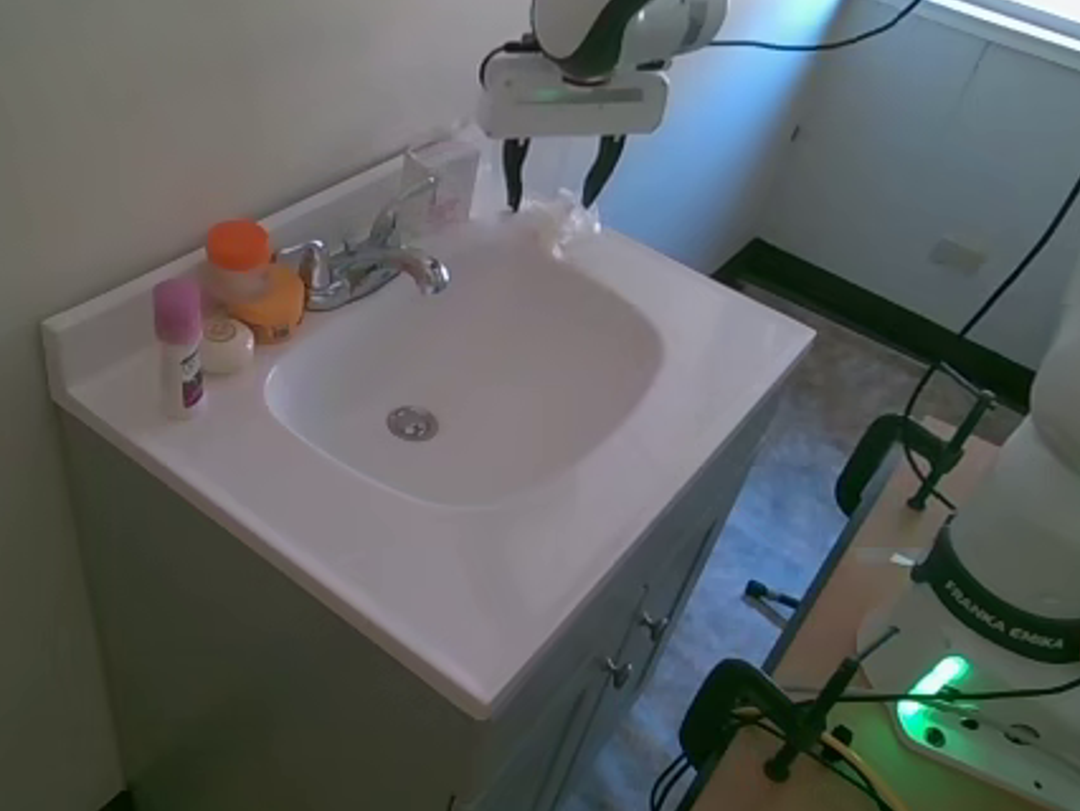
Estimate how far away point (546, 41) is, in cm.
83.8
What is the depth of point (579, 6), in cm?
80.1
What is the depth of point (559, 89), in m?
1.004
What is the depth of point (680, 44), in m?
0.867
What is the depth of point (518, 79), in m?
0.981
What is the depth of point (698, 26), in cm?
85.9
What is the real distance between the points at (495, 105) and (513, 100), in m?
0.020
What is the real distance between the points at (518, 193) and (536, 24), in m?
0.264
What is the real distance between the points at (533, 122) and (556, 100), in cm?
3.2
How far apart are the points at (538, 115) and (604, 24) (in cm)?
22.3
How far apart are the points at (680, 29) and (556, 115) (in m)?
0.194
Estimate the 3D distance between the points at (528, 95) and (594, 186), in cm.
15.2
